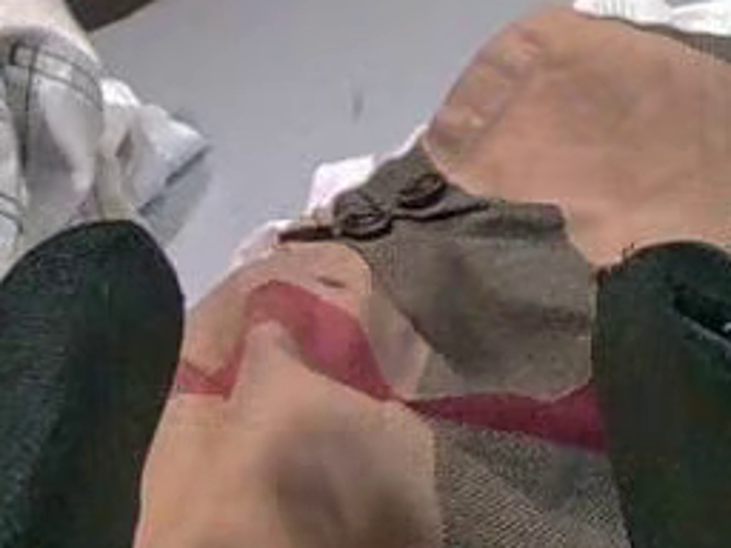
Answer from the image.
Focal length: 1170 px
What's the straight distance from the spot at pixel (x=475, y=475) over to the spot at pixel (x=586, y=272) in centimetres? Roughly 6.3 centimeters
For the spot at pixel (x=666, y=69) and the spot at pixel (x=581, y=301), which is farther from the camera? The spot at pixel (x=666, y=69)
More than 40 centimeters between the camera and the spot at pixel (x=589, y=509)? No
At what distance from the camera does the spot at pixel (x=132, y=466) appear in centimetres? Roughly 9.0 centimeters
